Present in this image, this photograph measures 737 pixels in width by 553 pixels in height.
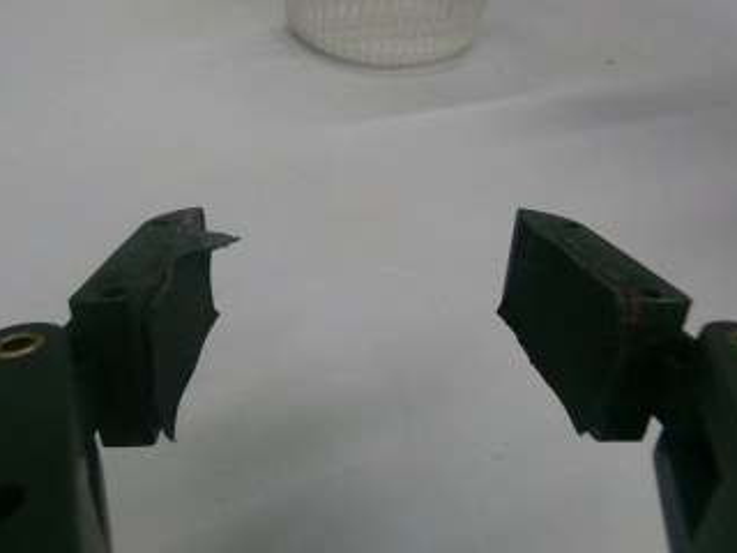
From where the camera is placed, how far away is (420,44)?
29.6 centimetres

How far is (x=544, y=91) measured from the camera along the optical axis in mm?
312

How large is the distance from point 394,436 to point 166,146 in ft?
0.54

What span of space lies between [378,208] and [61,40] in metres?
0.21

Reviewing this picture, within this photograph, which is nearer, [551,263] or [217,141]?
[551,263]

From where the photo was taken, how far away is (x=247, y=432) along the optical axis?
0.467 feet

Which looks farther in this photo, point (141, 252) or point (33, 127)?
point (33, 127)

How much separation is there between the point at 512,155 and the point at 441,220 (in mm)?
70

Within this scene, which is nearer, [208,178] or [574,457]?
[574,457]

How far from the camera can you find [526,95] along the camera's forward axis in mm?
306

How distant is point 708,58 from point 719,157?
14.6 centimetres

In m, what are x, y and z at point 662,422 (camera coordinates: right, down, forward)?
(0.045, 0.022, 0.079)

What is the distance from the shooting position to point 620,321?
0.08m

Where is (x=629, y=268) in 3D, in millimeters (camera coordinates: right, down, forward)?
(44, -1, 87)

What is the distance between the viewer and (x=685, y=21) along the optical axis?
1.416 feet

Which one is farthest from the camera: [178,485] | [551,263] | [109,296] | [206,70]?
[206,70]

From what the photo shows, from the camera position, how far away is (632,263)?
88mm

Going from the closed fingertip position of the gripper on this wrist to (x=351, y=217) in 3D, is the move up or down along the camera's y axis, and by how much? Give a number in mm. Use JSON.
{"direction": "up", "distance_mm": 20}

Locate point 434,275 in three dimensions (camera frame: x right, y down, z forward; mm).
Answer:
(25, 0, 196)

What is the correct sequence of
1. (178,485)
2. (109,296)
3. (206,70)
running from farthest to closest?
(206,70) > (178,485) > (109,296)

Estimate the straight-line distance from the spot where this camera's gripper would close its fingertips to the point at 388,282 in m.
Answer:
0.08

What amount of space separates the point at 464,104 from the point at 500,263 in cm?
12.3

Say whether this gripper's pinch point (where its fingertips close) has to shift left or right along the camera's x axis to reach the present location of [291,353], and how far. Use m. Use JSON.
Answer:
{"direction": "left", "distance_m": 0.023}

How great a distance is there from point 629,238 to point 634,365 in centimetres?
16.9

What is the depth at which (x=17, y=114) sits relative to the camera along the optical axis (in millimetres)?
221

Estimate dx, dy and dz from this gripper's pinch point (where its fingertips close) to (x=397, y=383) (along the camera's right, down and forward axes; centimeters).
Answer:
(1.2, 3.9, 5.4)

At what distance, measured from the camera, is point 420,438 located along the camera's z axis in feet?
0.49
